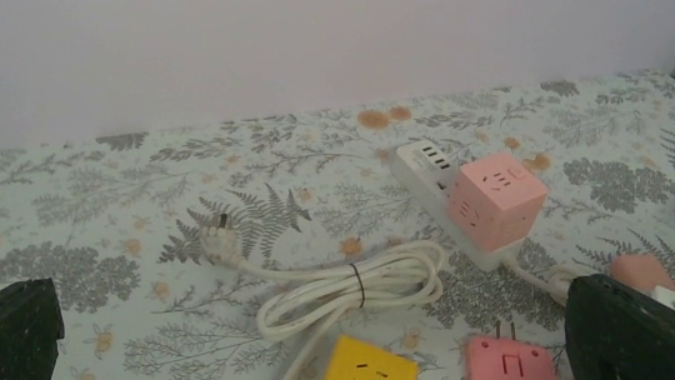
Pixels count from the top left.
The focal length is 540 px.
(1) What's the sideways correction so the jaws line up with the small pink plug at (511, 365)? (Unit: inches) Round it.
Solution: Right by 6 inches.
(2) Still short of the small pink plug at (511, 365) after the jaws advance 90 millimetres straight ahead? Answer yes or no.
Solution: Yes.
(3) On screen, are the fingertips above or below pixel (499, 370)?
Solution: Above.
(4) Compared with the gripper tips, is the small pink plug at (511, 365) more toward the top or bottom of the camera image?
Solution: Bottom.
